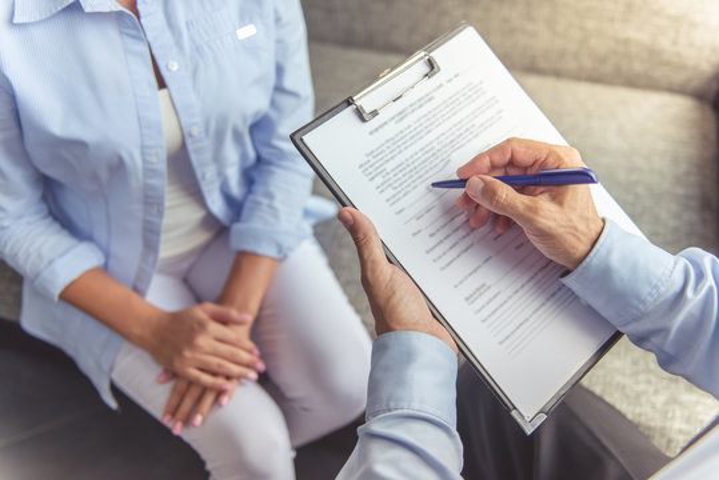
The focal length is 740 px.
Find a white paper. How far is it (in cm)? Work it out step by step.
Position in the image: (443, 236)
Opposite edges: (403, 98), (555, 394)
Span in the image = √((555 - 403)² + (394 - 98)²) = 333 px
Physical span ≈ 27.4 cm
Depth = focal length · physical span / span in the image = 740 · 27.4 / 333 = 60.9 cm
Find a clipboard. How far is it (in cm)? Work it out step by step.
Position in the image: (367, 167)
Opposite edges: (387, 71), (555, 403)
Span in the image = √((555 - 387)² + (403 - 71)²) = 372 px
Physical span ≈ 30.6 cm
Depth = focal length · physical span / span in the image = 740 · 30.6 / 372 = 60.9 cm
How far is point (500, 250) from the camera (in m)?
0.613
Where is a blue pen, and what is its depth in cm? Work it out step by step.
Position in the image: (535, 179)
Opposite edges: (432, 184), (595, 175)
Span in the image = √((595 - 432)² + (184 - 175)²) = 163 px
Physical span ≈ 12.6 cm
Depth = focal length · physical span / span in the image = 740 · 12.6 / 163 = 57.2 cm
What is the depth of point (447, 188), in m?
0.614
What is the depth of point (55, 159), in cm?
68.4
